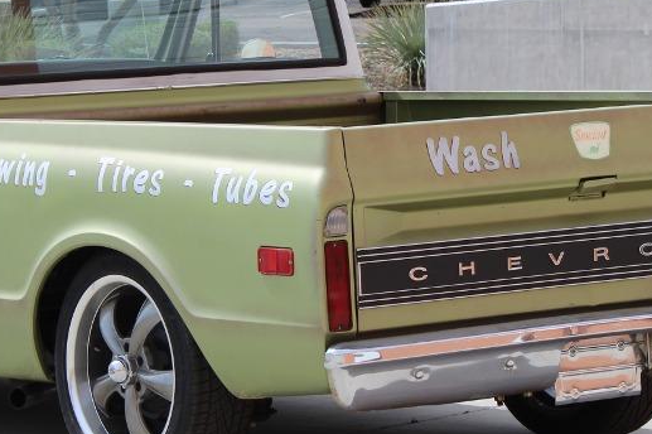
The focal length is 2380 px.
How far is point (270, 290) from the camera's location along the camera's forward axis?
6.74 meters

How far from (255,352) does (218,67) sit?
2.13 m

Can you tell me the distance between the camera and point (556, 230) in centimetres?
712

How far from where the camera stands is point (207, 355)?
22.8ft

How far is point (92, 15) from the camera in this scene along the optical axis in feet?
27.6

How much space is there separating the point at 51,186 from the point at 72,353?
1.73 feet

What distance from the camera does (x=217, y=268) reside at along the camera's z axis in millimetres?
6883

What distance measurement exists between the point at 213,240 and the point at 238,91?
1895 millimetres

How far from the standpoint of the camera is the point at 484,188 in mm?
6917

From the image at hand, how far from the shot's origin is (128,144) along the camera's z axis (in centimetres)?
726

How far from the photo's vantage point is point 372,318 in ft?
22.1

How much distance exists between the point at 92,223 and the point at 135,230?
19 cm

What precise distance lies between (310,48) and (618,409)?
6.06ft

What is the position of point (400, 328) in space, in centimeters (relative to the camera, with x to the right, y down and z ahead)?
(21, 32, 683)

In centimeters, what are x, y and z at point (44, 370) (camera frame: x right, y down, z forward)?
(-89, 49, 754)

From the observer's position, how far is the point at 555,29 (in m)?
20.6

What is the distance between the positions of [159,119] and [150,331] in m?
1.39

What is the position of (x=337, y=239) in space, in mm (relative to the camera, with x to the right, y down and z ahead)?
(31, 61, 6656)
